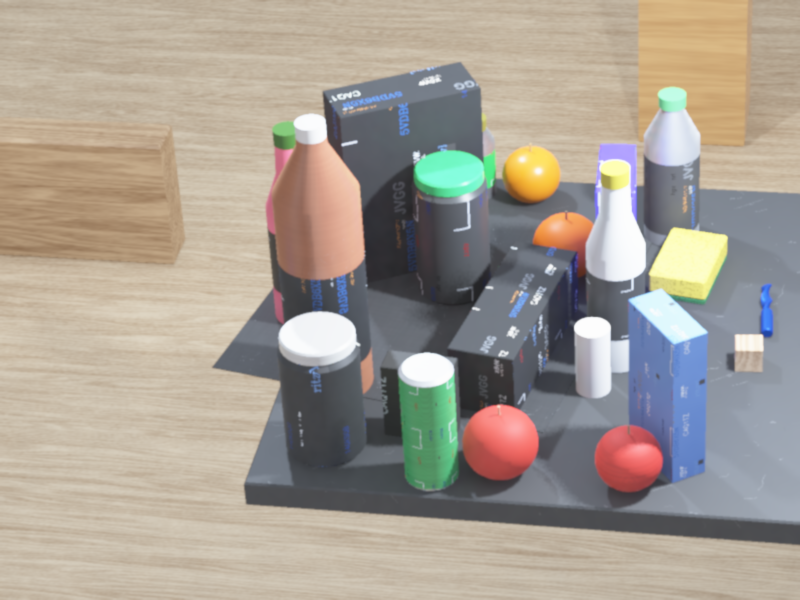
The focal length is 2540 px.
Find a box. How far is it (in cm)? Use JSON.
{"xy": [515, 326], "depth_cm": 259.7}
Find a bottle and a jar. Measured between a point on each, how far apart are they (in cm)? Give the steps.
Bottle: pixel (671, 169), depth ~ 278.2 cm
Jar: pixel (451, 227), depth ~ 270.3 cm
Offset across the image ~ 25.1 cm
Depth offset = 278.2 - 270.3 = 7.9 cm
Straight-line distance = sqrt(offset across the image**2 + depth offset**2) = sqrt(25.1**2 + 7.9**2) = 26.3 cm
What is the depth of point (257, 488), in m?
2.530
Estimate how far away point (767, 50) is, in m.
4.653
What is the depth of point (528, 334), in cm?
258.6
